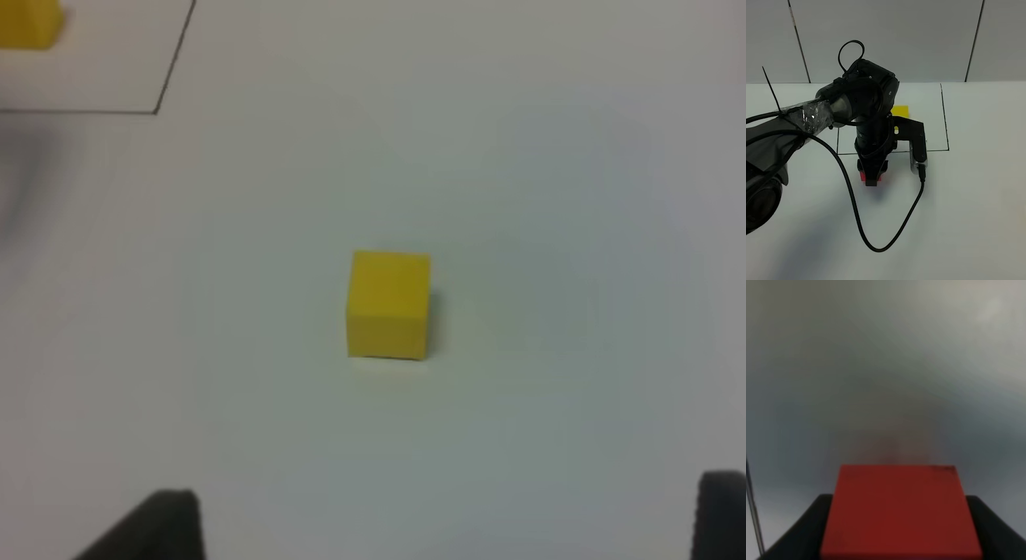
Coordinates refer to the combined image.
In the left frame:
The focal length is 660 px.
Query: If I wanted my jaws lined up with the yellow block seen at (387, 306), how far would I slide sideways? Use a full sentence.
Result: Lining my fingers up with the yellow block seen at (387, 306) takes a sideways move of 0.013 meters left.
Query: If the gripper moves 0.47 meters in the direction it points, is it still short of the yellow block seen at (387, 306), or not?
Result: No
